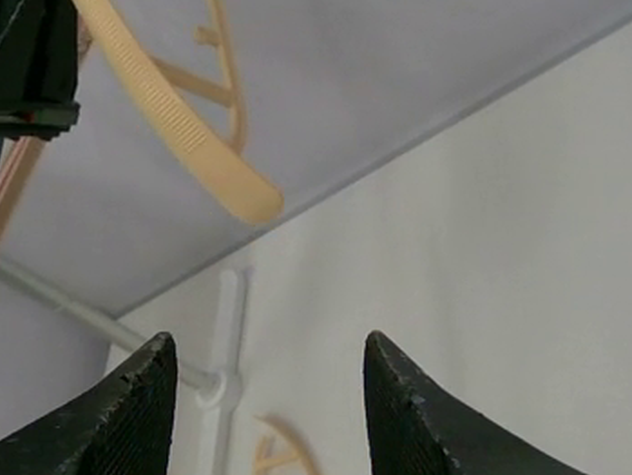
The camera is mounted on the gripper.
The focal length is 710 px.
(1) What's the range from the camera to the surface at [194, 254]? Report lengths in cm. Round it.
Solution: Approx. 110 centimeters
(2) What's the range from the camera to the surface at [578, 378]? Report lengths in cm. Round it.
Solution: Approx. 59 centimeters
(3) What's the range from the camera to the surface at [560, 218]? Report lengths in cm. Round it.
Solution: Approx. 69 centimeters
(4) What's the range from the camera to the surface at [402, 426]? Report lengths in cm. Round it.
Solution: Approx. 10 centimeters
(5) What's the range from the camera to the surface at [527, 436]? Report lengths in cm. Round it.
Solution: Approx. 59 centimeters
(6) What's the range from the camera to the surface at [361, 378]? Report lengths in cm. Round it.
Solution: Approx. 75 centimeters
